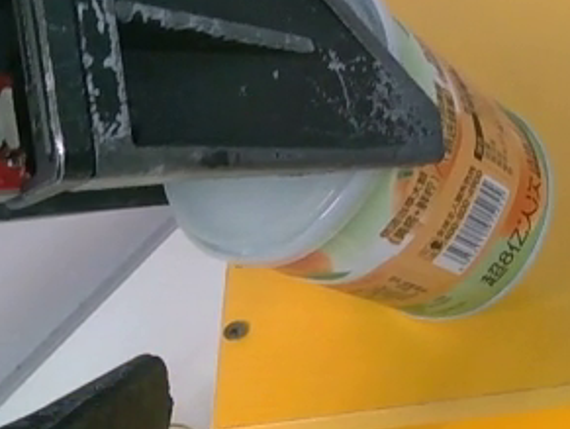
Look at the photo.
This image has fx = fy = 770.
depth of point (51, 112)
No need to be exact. Approx. 5 inches
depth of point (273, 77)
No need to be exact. Approx. 6 inches
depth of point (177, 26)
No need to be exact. Approx. 5 inches
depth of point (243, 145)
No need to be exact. Approx. 6 inches
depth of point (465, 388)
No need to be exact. Approx. 9 inches
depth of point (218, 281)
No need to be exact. Approx. 30 inches
